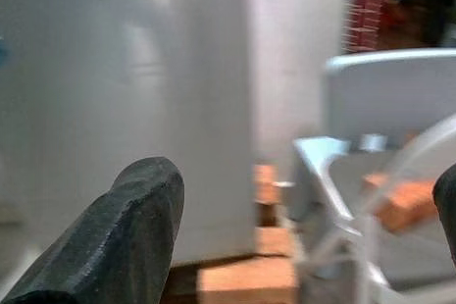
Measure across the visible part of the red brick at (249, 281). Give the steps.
Actual span ≈ 19.9 cm
Opposite edges: (198, 285), (295, 278)
Span in pixels = √((295 - 198)² + (285 - 278)²) = 97 px
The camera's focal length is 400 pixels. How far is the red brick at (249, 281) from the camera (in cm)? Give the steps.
Depth = focal length × actual span / span in pixels = 400 × 19.9 / 97 = 82.1 cm
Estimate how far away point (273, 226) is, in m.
0.94
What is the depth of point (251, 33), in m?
0.60
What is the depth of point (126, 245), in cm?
6.7
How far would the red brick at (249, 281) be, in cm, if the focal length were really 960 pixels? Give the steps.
Depth = focal length × actual span / span in pixels = 960 × 19.9 / 97 = 196.9 cm
